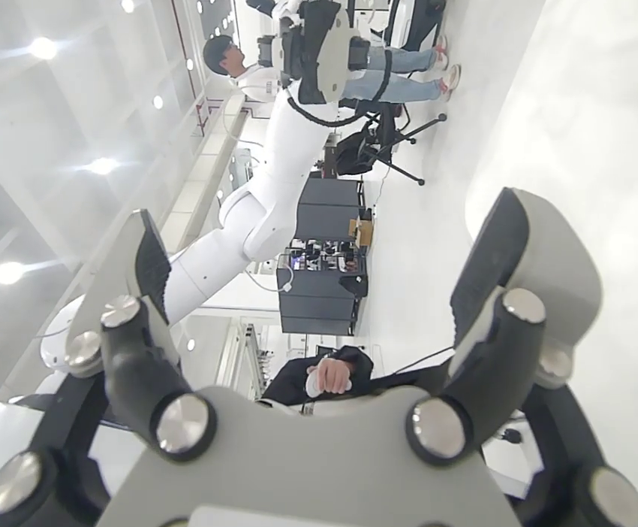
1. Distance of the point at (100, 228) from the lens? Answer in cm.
About 426.6 cm.
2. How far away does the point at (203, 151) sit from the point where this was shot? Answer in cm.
About 564.7 cm.
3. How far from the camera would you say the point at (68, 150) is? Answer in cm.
About 361.9 cm.
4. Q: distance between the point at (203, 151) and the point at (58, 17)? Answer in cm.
About 272.7 cm.
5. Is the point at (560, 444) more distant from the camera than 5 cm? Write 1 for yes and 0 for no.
1
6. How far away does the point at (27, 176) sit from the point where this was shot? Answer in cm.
About 329.0 cm.
